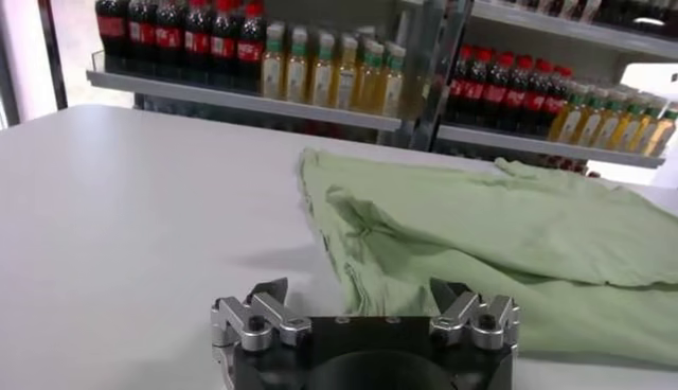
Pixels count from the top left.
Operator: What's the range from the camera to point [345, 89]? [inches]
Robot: 41.1 inches
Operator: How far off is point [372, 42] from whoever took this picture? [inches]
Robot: 41.3 inches
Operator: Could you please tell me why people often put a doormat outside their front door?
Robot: People use a doormat to wipe dirt and water off their shoes before going inside.
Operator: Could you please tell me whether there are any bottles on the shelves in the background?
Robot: Yes, there are bottles lined up on the shelves.
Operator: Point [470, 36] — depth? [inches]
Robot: 51.7 inches
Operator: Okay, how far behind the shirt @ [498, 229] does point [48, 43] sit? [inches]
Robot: 18.6 inches
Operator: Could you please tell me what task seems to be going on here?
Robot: Folding or arranging a cloth item
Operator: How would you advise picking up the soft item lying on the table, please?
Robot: Grip it gently by an edge or a corner and lift slowly so that it doesn't bunch up.
